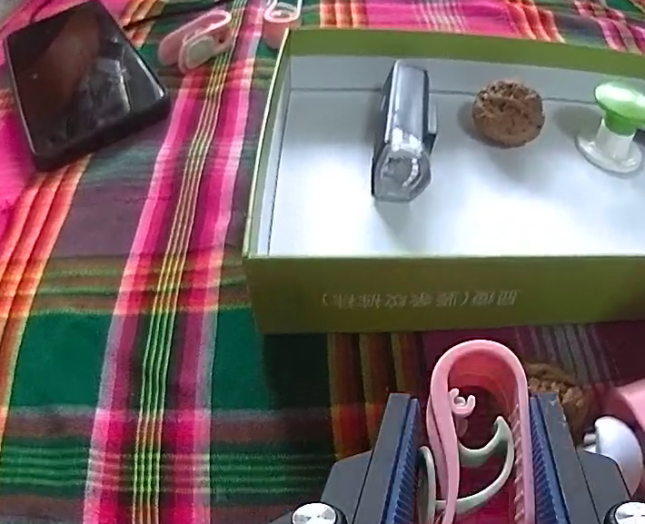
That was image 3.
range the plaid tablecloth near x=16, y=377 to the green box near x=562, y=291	18.7 cm
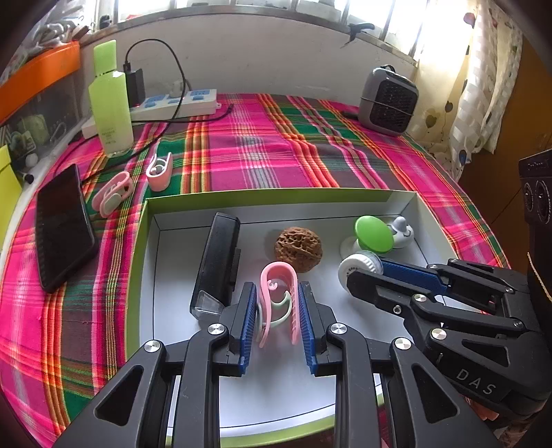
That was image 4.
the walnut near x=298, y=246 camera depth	13.5 cm
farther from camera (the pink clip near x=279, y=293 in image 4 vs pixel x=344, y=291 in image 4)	pixel x=344, y=291 in image 4
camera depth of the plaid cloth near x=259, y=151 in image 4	23.5 cm
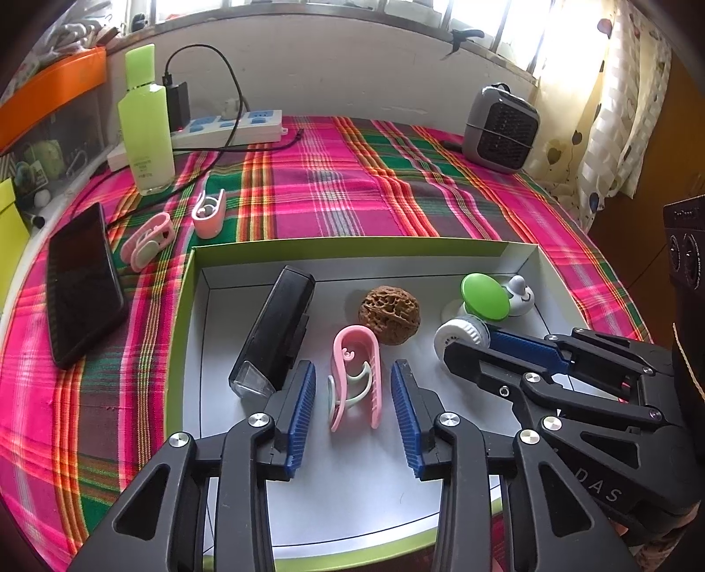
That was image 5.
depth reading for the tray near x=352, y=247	14.8 cm
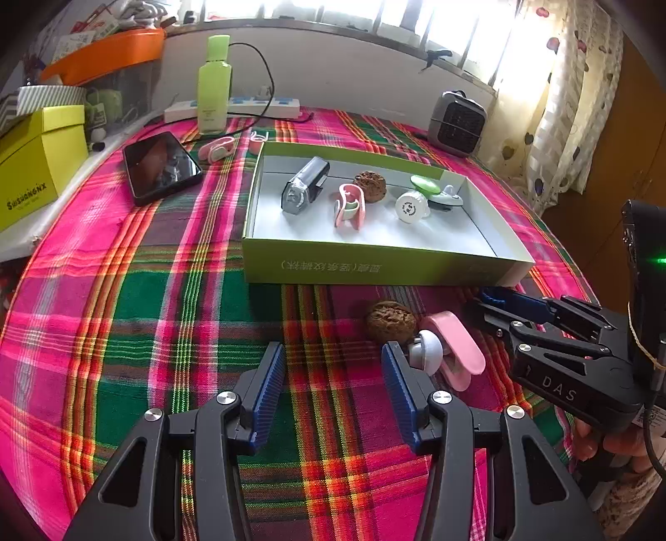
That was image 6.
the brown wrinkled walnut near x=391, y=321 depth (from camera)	13.0 cm
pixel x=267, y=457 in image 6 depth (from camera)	9.5 cm
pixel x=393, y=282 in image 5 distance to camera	17.4 cm
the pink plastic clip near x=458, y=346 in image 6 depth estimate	12.7 cm
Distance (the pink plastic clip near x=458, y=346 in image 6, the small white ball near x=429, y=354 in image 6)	2.0 cm
